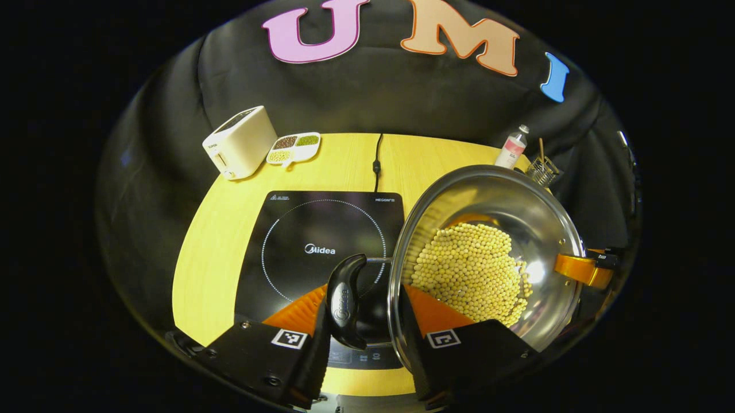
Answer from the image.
> Work out how far the surface at (x=380, y=106) is from the camera's viewpoint. (in centimetres) Write numbers in words.
forty-six centimetres
> Which sits closer to the camera, the wide polished steel pot at (x=488, y=258) or the surface at (x=361, y=103), in this frame?
the wide polished steel pot at (x=488, y=258)
> For this image, determine the depth of the surface at (x=389, y=172). (in centimetres) Write numbers in words.
forty-four centimetres
